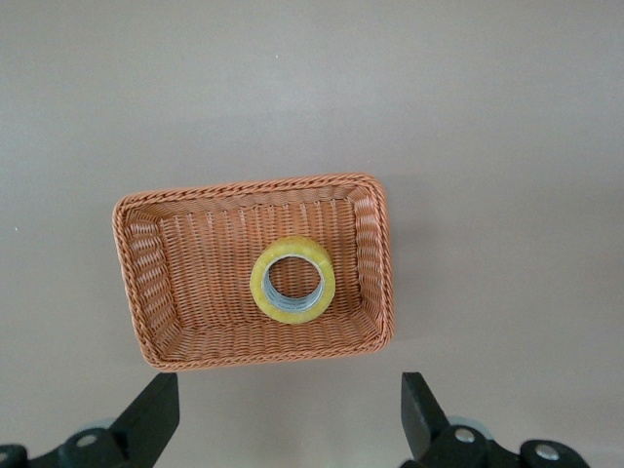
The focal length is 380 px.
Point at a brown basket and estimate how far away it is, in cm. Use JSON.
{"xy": [189, 243], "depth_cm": 53.4}
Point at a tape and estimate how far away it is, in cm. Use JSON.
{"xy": [285, 309], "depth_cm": 51.2}
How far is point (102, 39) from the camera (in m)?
0.480
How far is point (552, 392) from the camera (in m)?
0.595
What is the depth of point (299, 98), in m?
0.500
